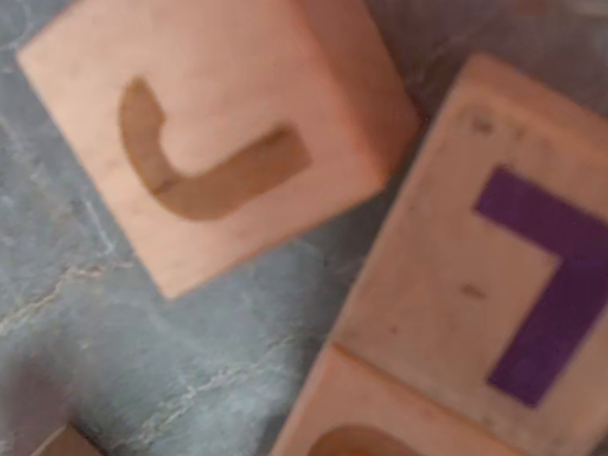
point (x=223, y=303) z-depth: 0.102 metres
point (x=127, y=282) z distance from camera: 0.107 metres
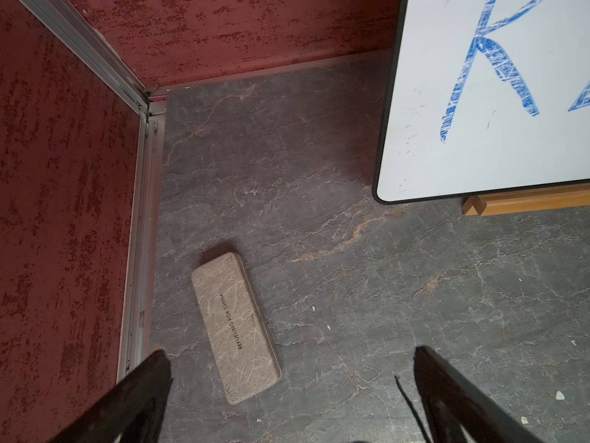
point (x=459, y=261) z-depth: 0.329 metres
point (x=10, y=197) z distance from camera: 0.269 metres
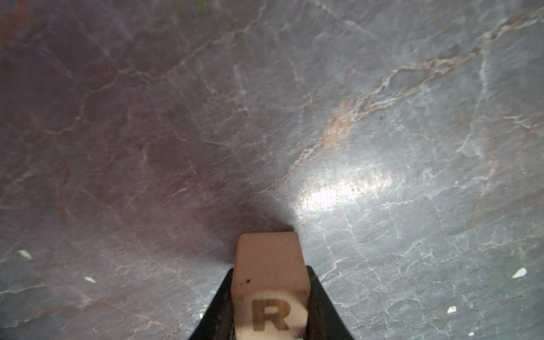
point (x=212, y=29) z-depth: 0.064 metres
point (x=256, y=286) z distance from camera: 0.071 metres
